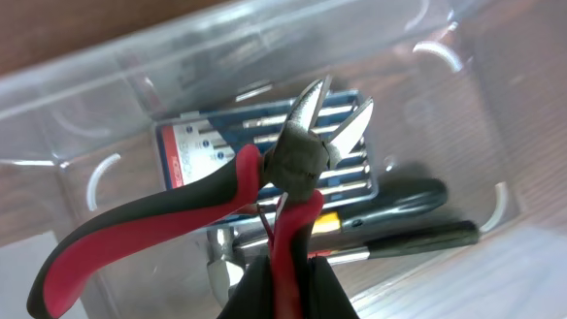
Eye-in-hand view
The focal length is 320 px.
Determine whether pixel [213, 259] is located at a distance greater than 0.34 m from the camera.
nope
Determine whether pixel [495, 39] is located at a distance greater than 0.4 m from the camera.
nope
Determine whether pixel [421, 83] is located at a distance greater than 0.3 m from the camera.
nope
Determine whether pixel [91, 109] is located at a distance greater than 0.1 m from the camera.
yep
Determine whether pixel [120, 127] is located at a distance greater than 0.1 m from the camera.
yep
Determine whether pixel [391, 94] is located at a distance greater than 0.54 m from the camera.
nope
